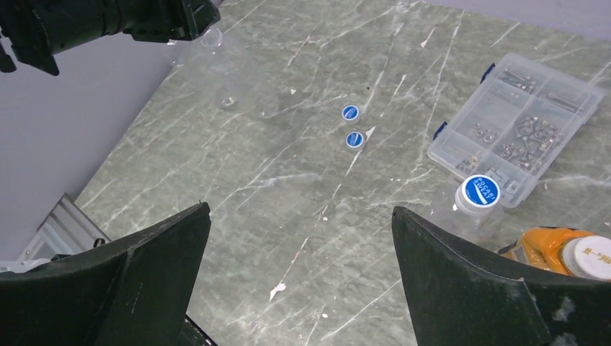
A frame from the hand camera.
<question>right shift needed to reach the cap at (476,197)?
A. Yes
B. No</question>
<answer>A.</answer>
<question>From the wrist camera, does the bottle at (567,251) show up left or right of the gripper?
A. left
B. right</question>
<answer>B.</answer>
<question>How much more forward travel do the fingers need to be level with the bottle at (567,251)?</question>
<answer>2.1 centimeters.</answer>
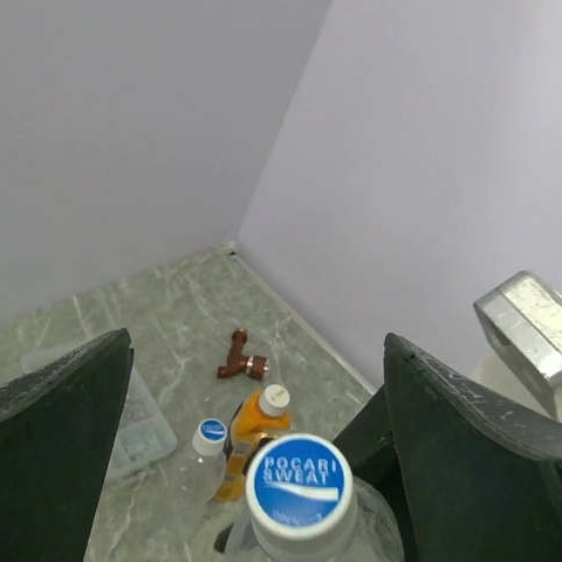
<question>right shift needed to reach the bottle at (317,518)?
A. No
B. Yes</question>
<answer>B.</answer>
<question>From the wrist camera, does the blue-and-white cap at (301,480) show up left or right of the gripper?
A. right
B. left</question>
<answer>A.</answer>
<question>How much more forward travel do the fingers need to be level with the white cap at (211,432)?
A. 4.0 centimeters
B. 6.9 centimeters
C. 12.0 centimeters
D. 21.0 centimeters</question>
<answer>C.</answer>
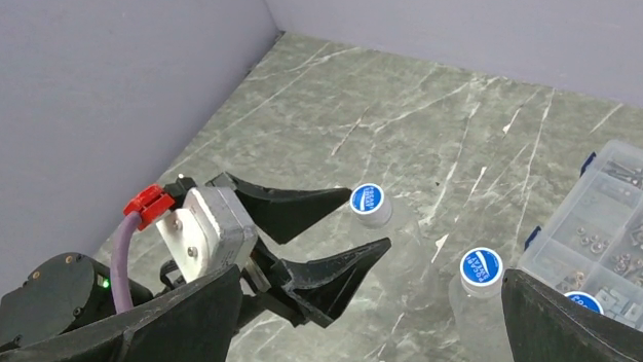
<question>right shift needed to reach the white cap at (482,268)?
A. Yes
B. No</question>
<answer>A.</answer>
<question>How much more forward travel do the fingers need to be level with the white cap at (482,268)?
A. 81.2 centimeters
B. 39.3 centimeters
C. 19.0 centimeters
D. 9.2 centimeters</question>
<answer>D.</answer>
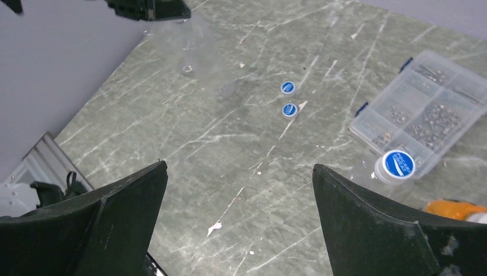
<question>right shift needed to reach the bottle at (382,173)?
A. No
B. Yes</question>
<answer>B.</answer>
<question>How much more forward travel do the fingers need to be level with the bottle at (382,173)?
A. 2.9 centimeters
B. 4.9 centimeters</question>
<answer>B.</answer>
